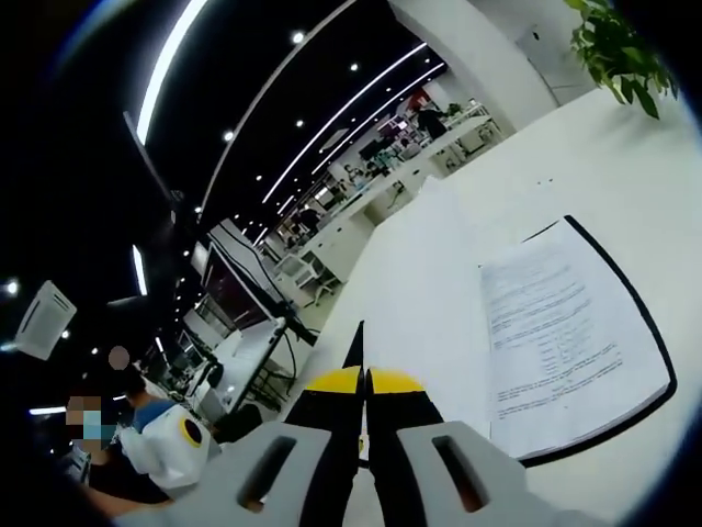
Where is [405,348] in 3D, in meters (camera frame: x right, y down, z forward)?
(0.072, 0.126, 0.351)

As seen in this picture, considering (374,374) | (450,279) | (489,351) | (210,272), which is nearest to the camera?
(374,374)

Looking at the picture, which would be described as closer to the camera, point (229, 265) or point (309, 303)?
point (229, 265)

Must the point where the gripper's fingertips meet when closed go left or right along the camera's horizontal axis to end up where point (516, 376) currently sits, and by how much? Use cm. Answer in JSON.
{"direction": "right", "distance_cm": 15.2}

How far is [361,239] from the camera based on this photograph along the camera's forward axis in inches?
106.37

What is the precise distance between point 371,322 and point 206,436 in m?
0.406

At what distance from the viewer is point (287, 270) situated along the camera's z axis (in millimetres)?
3437

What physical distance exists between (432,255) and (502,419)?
0.417 meters

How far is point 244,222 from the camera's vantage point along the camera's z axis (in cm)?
486.6

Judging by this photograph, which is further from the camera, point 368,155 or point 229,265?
point 368,155

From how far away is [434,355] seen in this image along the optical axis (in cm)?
29.2

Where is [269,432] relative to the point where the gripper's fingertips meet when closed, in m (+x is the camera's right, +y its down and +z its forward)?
(-0.031, -0.014, -0.073)

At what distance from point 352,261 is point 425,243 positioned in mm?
2272

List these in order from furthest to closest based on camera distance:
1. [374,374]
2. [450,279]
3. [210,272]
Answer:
[210,272] > [450,279] > [374,374]

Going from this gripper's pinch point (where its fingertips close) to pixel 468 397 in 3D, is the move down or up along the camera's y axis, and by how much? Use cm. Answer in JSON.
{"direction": "down", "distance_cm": 7.4}

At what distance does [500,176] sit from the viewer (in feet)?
1.799

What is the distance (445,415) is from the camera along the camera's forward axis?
203mm

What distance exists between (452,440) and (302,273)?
3425mm

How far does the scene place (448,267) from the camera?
0.442 meters

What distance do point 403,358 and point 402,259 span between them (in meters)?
0.349

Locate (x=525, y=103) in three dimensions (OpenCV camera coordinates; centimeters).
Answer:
(181.3, -181.1, 153.6)

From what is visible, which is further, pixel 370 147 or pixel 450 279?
pixel 370 147

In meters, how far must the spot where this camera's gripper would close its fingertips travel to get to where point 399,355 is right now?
0.244

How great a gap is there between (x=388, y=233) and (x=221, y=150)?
10.447 ft

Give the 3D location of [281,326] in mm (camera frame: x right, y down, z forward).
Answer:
(-178, 129, 494)

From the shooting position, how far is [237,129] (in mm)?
2295

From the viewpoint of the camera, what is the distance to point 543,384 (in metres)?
0.143
